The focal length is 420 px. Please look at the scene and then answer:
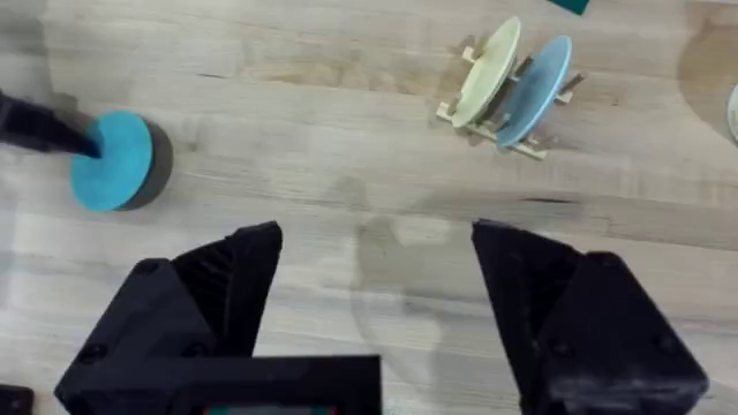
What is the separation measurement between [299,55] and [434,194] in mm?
222

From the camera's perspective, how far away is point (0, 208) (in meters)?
0.491

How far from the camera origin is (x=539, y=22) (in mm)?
477

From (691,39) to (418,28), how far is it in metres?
0.304

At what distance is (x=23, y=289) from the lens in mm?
485

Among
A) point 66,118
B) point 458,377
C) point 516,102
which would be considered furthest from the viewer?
point 66,118

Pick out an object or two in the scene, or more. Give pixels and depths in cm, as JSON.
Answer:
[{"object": "dish rack", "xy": [528, 150], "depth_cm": 46.1}, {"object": "cream plate", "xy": [488, 69], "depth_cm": 40.3}]

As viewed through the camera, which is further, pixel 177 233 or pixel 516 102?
pixel 177 233

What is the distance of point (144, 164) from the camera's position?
18.15 inches

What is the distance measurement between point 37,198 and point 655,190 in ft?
2.302

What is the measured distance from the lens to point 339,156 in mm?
479

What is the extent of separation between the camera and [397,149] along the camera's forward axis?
0.477 metres

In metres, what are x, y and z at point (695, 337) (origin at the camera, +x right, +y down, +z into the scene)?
(0.348, 0.147, 0.456)

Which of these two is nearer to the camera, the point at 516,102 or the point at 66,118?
the point at 516,102

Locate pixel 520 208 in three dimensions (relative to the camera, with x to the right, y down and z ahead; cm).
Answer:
(16.3, 0.7, 46.9)

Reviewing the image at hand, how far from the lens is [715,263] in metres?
0.458

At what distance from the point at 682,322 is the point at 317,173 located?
0.431m

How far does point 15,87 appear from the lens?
19.54 inches
